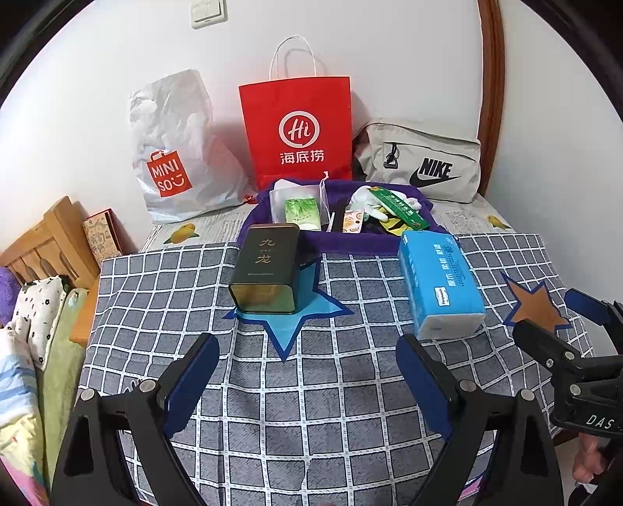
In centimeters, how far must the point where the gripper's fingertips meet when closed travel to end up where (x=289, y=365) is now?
14.6

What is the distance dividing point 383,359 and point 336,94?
480 mm

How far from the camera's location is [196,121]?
34.8cm

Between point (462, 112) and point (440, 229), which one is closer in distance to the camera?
point (440, 229)

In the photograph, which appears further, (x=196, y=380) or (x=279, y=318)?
(x=279, y=318)

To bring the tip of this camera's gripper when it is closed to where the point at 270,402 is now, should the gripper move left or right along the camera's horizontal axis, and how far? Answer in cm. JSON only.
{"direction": "left", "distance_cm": 3.9}

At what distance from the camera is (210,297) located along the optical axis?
0.33 metres

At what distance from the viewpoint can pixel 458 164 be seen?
1.508ft

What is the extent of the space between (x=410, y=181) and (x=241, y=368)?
50.2cm

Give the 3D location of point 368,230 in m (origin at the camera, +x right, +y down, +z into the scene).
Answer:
(0.107, -0.071, 0.406)

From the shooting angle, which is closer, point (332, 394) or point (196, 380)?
point (196, 380)

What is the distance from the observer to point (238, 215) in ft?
1.63

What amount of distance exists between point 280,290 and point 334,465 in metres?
0.20

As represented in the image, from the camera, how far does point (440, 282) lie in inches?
10.11

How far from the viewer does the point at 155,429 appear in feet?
0.15

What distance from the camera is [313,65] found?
426mm

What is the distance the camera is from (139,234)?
0.69m

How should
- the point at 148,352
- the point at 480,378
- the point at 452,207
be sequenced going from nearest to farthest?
the point at 480,378
the point at 148,352
the point at 452,207

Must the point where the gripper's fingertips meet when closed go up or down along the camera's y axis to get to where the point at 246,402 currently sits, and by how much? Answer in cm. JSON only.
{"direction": "down", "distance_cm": 10.6}

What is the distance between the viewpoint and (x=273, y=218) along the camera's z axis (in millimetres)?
419

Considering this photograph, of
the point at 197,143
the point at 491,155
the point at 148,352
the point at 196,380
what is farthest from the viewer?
the point at 491,155

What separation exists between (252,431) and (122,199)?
0.79 meters

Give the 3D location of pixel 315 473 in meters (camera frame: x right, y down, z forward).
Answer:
(0.007, 0.193, 0.168)

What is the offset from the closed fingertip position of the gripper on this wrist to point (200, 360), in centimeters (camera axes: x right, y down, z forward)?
(-4.5, 0.3, -4.2)

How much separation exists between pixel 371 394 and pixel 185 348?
9.35 inches

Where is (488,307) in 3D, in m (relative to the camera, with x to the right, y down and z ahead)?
(0.274, 0.056, 0.285)

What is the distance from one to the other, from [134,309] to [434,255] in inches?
18.48
